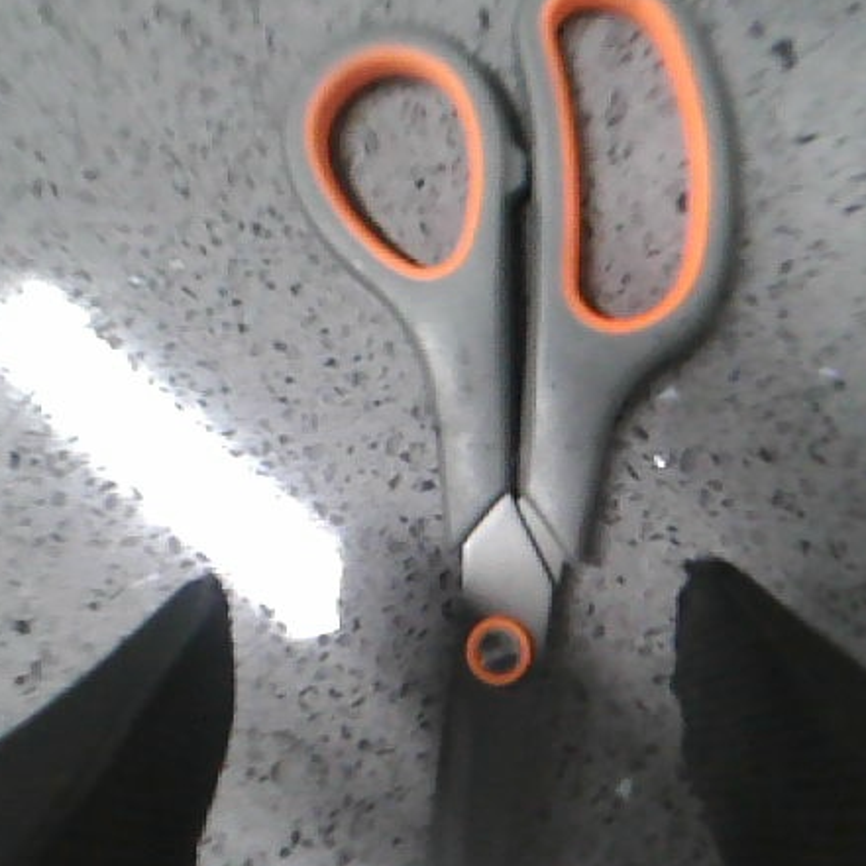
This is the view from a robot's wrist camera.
Prompt: How far is the scissors handle near [590, 356] from the fingertips, broken down into sideways, up-down and forward-back? Roughly is fine.
Response: 21 mm to the right / 18 mm up / 55 mm forward

